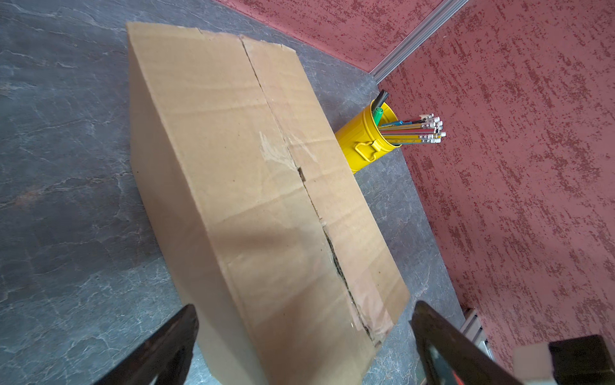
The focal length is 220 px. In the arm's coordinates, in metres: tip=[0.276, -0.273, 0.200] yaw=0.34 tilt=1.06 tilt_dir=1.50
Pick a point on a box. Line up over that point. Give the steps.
Box: at (280, 263)
Where the gripper would land: (275, 315)
Error right in the picture ≈ 0.001 m
Error up in the picture ≈ 0.024 m
Picture right, in the arm's axes = (cos(yaw), sin(yaw)) = (cos(0.34), sin(0.34)) = (0.943, 0.333)
Picture up, in the arm's axes = (-sin(yaw), cos(yaw)) = (-0.333, 0.943)
Move = error right × picture right + error up × picture up = 0.001 × (0.943, 0.333) + 0.024 × (-0.333, 0.943) = (-0.007, 0.023) m
Target = tip + move = (0.276, -0.273) + (-0.007, 0.023) = (0.269, -0.250) m
Distance to move = √((-0.007)² + 0.023²) = 0.024 m
Lined up to begin with (within 0.02 m)? 0.024 ≥ 0.02, so no
